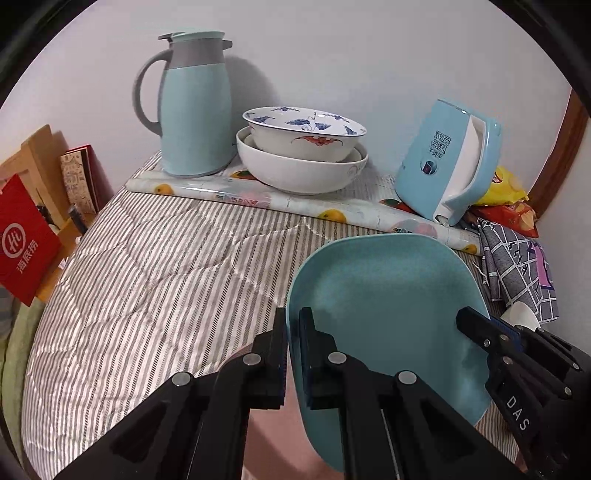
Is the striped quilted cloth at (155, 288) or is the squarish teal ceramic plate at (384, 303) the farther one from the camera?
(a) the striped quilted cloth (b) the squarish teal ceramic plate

a

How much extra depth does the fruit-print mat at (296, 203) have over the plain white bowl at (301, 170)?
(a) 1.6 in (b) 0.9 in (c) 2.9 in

a

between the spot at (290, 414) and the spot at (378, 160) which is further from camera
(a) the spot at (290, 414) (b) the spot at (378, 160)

b

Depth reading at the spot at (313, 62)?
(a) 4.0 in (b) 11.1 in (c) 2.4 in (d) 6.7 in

b

